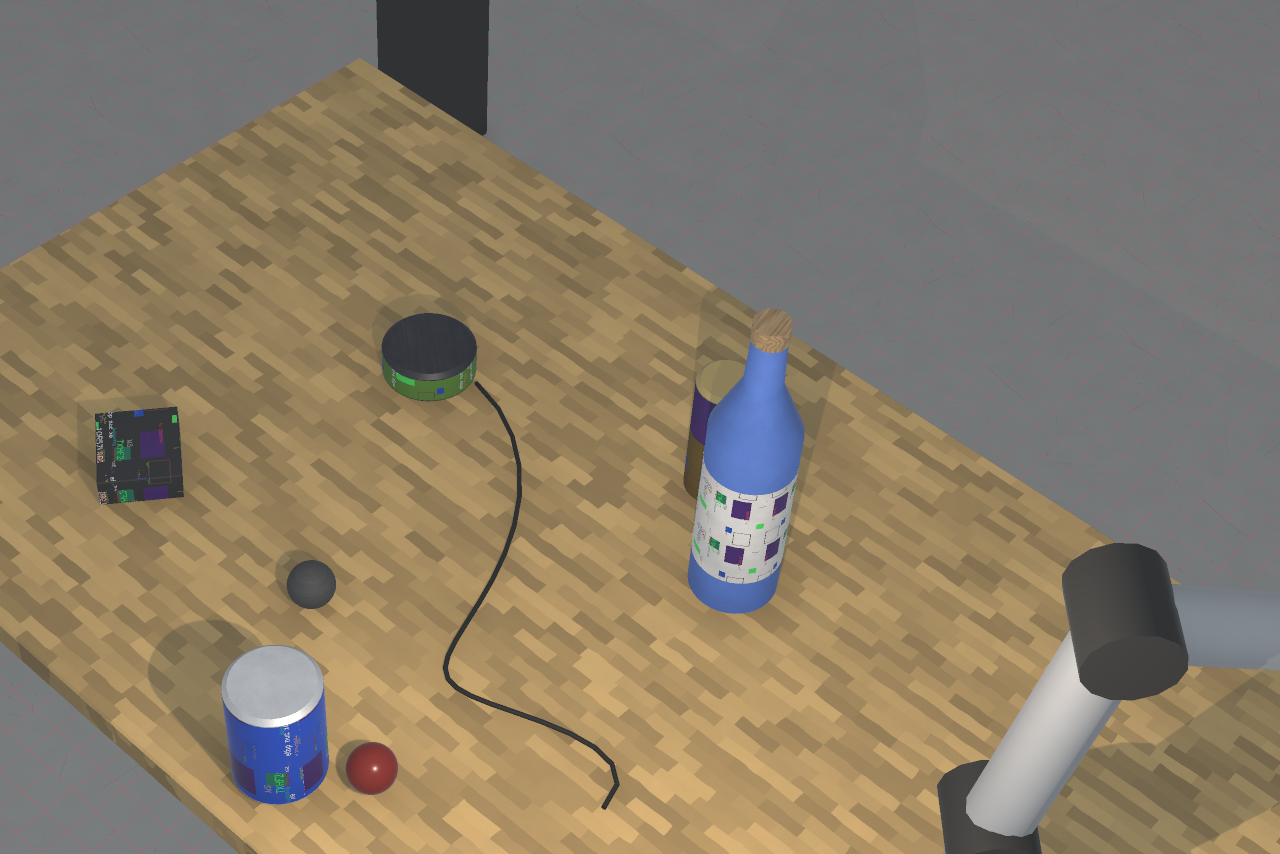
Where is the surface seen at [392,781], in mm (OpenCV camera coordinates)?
(-187, 268, 1620)

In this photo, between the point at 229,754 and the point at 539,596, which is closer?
the point at 229,754

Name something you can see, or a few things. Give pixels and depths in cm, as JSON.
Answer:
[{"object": "can", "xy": [276, 724], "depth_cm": 154.4}, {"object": "box", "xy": [138, 455], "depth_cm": 181.3}]

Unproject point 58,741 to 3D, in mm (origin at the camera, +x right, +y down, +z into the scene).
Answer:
(-690, 373, 2544)

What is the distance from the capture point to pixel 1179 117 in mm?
3506

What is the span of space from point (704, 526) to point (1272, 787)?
0.494 m

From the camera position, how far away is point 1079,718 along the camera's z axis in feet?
4.272

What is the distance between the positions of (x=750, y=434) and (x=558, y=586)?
250 mm

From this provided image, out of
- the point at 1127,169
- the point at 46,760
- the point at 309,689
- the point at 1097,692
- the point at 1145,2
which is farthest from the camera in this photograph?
the point at 1145,2

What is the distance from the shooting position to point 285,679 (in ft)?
5.142

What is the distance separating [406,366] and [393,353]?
0.065ft

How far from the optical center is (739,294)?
123.95 inches

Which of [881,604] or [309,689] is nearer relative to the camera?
[309,689]

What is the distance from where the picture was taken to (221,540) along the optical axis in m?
1.792

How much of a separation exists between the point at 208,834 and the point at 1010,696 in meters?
1.113

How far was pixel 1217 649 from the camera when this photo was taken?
127.7 centimetres

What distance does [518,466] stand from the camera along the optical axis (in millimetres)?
1866

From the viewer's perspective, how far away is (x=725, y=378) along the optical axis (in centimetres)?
177.4
